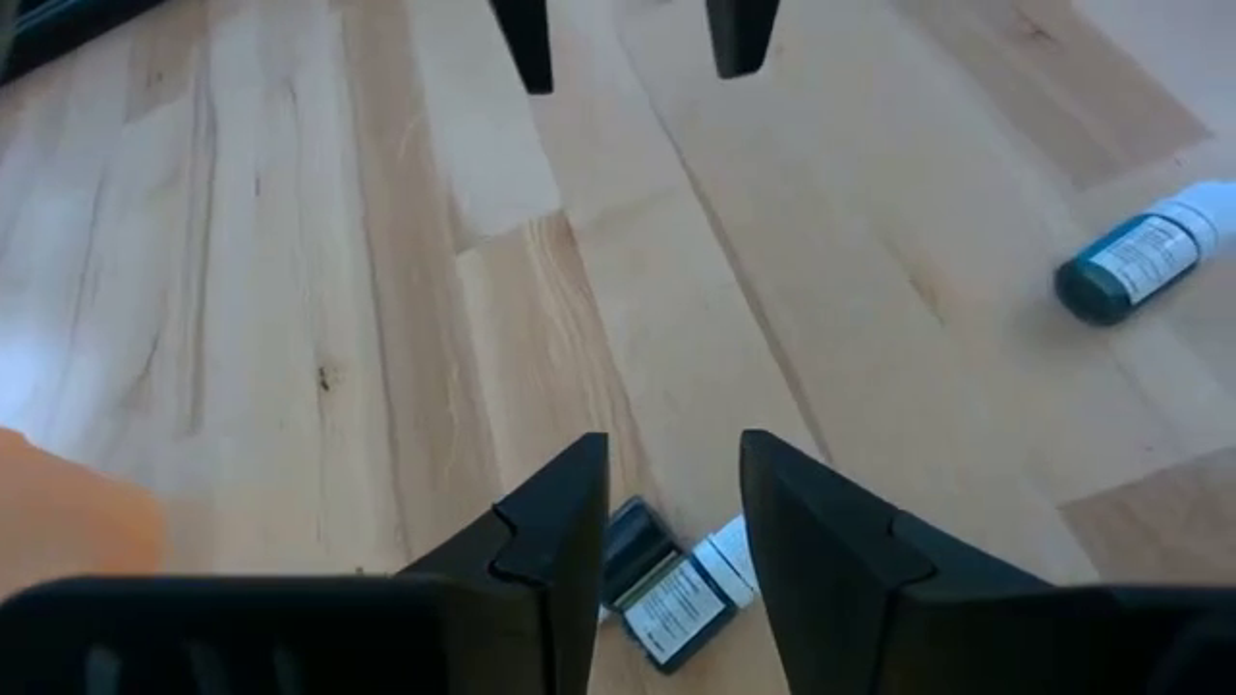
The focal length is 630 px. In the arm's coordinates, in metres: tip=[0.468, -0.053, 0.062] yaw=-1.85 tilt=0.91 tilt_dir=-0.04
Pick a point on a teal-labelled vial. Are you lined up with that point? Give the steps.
Teal-labelled vial: pixel (1144, 251)
Where the gripper would land, going straight down: (722, 528)
Offset right in the picture ~ 0.105 m
Offset up in the picture ~ 0.056 m
Picture right, in the arm's axes = (cos(yaw), sin(yaw)) = (cos(-1.85), sin(-1.85)) = (-0.276, -0.961)
Picture up, in the arm's axes = (-sin(yaw), cos(yaw)) = (0.961, -0.276)
Move = offset right * picture right + offset up * picture up = 0.105 * (-0.276, -0.961) + 0.056 * (0.961, -0.276) = (0.025, -0.116) m
Target = tip + move = (0.468, -0.053) + (0.025, -0.116) = (0.493, -0.169) m
Length of the move = sqrt(0.025**2 + (-0.116)**2) = 0.119 m
Lined up (within 0.02 m)? 0.119 >= 0.02, so no
